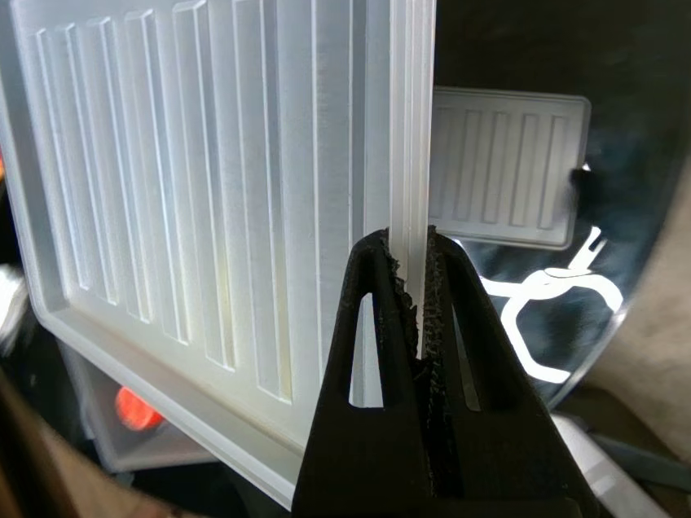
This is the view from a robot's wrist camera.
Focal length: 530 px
[INFO] distant one of the point at (596, 107), the point at (203, 391): point at (596, 107)
[INFO] Distance (the point at (300, 164), the point at (62, 100)) (cm): 14.7
[INFO] closer to camera (the point at (4, 417) vs the point at (680, 355)): point at (680, 355)
[INFO] camera range to the point at (354, 85) (cm): 14.6
[INFO] the point at (62, 100) observed depth (cm): 24.3
